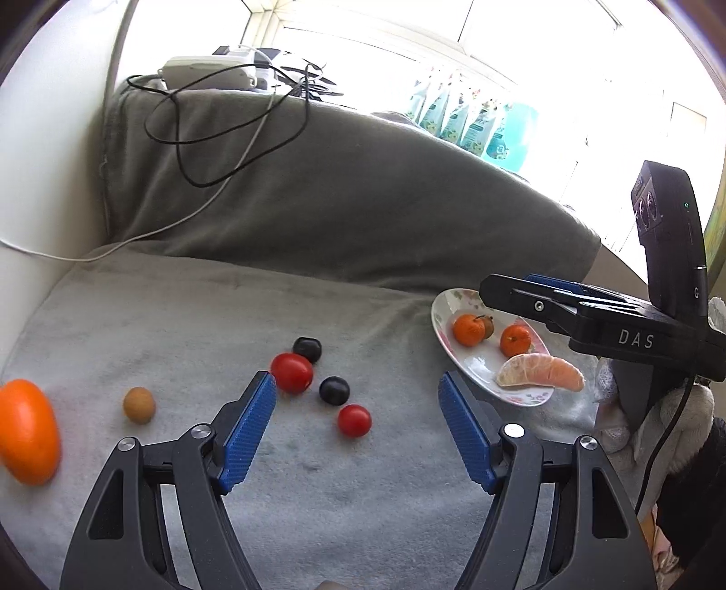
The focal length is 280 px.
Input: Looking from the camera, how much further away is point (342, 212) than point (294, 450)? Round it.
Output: Point (342, 212) is farther by 14 centimeters.
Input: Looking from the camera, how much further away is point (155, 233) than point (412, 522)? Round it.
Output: Point (155, 233) is farther by 14 centimeters.
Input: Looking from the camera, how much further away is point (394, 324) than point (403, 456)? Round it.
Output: Point (394, 324) is farther by 11 centimeters.
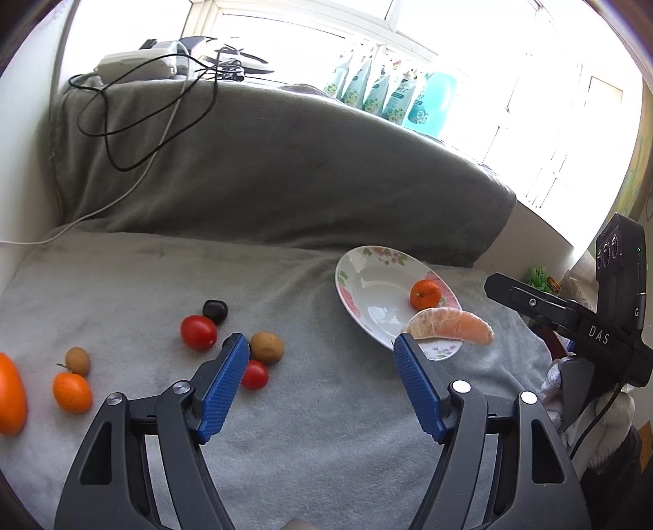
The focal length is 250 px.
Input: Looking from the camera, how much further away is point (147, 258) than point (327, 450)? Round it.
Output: Point (147, 258) is farther by 8 centimeters.
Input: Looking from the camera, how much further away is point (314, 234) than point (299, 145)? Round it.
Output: Point (314, 234) is farther by 9 centimeters.
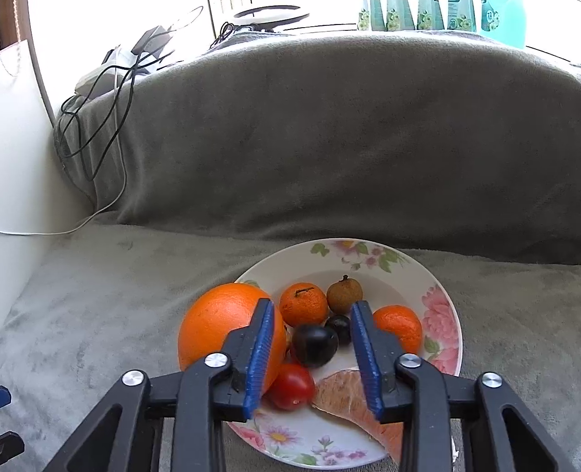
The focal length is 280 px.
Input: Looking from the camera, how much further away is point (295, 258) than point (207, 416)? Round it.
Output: Point (295, 258) is farther by 18 centimeters.
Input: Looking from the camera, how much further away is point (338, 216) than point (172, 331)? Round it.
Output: Point (338, 216) is farther by 5 centimeters.
